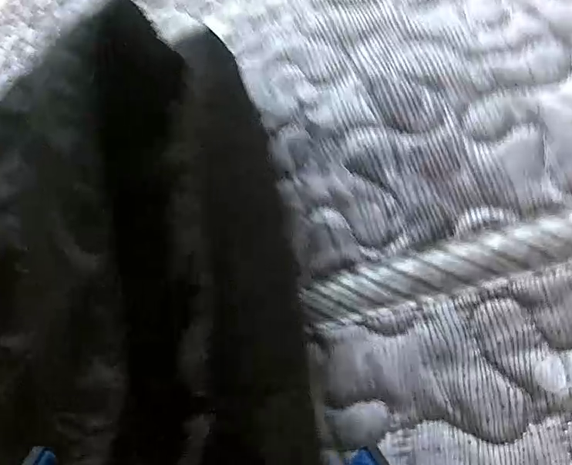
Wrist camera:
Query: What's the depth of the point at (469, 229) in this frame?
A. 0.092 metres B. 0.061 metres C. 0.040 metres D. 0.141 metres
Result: D.
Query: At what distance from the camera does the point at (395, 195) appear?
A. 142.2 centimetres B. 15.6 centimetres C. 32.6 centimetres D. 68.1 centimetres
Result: B.
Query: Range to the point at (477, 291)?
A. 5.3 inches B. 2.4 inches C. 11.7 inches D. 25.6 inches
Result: A.
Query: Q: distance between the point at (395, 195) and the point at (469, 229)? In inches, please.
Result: 1.1 inches.
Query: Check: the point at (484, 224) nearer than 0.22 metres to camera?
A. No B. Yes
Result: B.
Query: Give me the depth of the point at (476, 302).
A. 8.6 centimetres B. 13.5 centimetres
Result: B.
